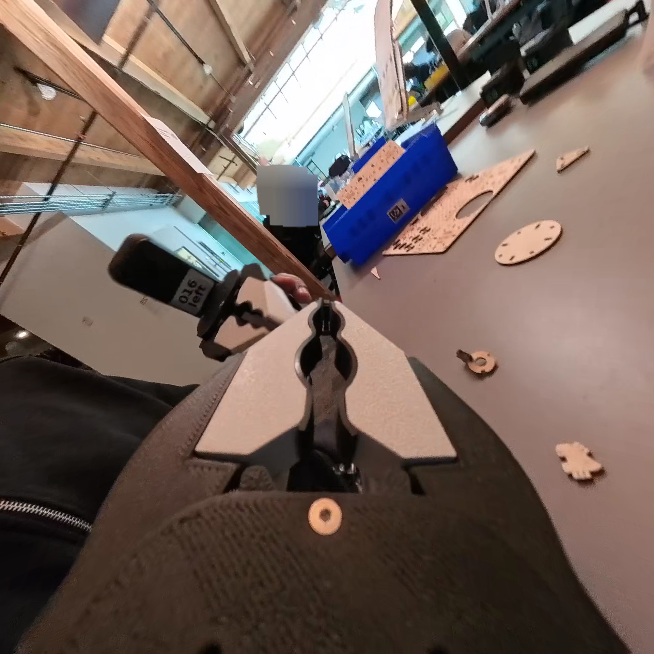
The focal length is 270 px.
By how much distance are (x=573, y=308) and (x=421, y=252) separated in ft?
0.816

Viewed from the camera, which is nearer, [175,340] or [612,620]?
[612,620]

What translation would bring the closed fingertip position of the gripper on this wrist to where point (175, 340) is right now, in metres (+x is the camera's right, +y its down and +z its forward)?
(-2.260, 0.210, 3.933)

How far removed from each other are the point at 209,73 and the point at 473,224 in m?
5.854

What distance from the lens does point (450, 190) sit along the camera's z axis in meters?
0.495

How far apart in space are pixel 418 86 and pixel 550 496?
5.444 meters

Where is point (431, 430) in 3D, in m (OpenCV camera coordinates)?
(0.026, 0.026, 0.070)

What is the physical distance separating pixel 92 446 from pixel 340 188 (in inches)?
83.11

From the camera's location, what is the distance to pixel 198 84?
4578mm

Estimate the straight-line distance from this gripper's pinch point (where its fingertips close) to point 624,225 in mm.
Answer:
225

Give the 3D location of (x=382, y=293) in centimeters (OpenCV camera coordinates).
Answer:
(8.5, -5.1, 42.3)

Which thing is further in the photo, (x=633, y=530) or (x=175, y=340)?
(x=175, y=340)

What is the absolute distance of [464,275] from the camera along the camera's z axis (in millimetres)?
299

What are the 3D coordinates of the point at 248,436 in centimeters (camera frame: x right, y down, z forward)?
(-1.9, 2.7, 6.8)

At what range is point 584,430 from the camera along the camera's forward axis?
0.449 ft

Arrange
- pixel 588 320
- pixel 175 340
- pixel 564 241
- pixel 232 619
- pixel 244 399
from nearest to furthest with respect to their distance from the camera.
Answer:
1. pixel 232 619
2. pixel 244 399
3. pixel 588 320
4. pixel 564 241
5. pixel 175 340

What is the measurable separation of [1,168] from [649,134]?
195.68 inches

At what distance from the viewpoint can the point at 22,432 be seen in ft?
0.751

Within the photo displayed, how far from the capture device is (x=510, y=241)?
0.275 metres

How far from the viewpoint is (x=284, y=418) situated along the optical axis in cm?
7.2

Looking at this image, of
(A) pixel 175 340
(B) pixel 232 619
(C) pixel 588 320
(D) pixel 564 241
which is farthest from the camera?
(A) pixel 175 340

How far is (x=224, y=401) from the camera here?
0.252 feet

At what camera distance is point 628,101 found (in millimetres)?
288

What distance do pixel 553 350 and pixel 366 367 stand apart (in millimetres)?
156

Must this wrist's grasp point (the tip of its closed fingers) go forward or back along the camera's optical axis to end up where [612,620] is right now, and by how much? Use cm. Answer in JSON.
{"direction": "back", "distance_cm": 5.6}

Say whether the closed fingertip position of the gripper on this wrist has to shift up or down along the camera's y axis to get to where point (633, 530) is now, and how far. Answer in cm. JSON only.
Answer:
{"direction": "down", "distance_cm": 9.3}
